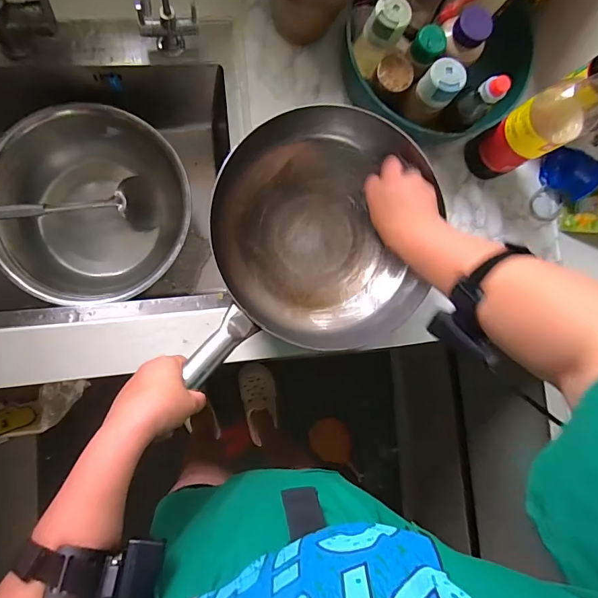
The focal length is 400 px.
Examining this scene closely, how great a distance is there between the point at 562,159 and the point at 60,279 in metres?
0.848

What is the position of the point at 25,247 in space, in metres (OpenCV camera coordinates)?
(-0.456, -0.086, 0.616)

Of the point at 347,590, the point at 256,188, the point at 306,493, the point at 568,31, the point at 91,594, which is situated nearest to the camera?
the point at 347,590

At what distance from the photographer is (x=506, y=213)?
71.6 cm

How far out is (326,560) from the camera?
0.239m

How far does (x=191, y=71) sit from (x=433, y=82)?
0.446 metres

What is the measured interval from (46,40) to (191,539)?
2.243ft

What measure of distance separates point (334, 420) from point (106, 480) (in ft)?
4.026

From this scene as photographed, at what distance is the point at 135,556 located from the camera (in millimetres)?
314

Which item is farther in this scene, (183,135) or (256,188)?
(183,135)

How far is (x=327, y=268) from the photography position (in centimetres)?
61.8

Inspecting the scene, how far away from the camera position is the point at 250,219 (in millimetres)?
583

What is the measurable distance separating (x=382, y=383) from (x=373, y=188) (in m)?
1.045

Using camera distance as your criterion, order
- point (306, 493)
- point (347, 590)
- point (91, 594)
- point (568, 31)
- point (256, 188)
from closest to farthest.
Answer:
1. point (347, 590)
2. point (91, 594)
3. point (306, 493)
4. point (256, 188)
5. point (568, 31)

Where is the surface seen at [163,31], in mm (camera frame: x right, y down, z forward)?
(-198, -388, 553)

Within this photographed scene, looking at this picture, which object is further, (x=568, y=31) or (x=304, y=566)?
(x=568, y=31)

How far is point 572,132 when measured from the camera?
58.5cm

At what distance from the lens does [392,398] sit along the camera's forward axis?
58.13 inches

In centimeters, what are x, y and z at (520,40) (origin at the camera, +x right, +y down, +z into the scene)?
(32.7, -38.9, 63.7)

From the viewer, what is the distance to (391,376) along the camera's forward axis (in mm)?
1471

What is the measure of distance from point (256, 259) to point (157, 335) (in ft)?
0.611

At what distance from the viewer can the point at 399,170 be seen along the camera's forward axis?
55.4cm

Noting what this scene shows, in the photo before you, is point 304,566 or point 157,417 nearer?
point 304,566
